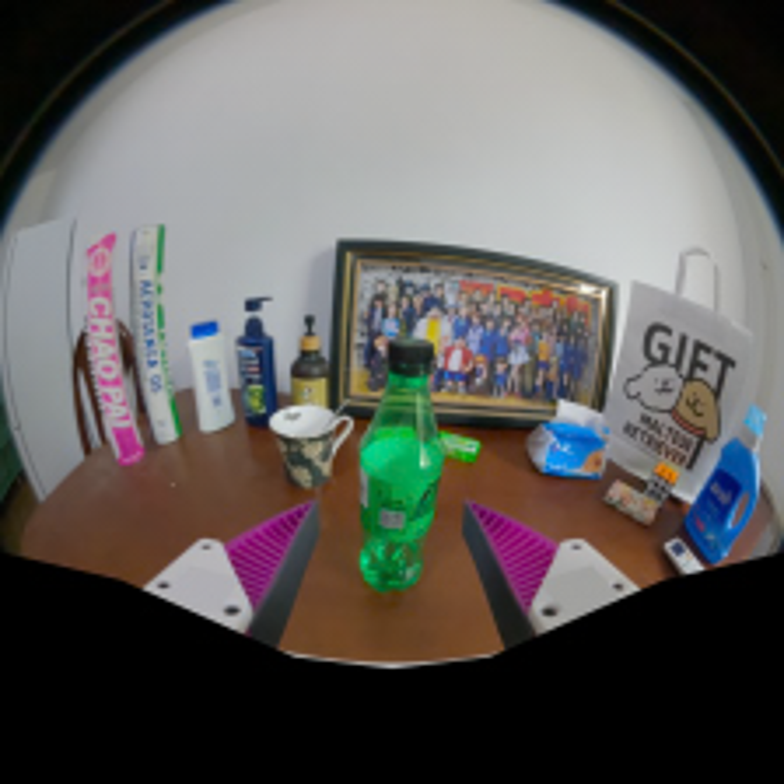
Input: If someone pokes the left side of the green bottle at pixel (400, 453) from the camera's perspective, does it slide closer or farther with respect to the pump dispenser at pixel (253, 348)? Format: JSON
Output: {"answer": "farther"}
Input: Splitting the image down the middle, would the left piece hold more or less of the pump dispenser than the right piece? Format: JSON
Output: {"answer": "more"}
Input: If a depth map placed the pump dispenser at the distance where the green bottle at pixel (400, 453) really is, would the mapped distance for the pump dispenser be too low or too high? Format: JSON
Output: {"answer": "too low"}
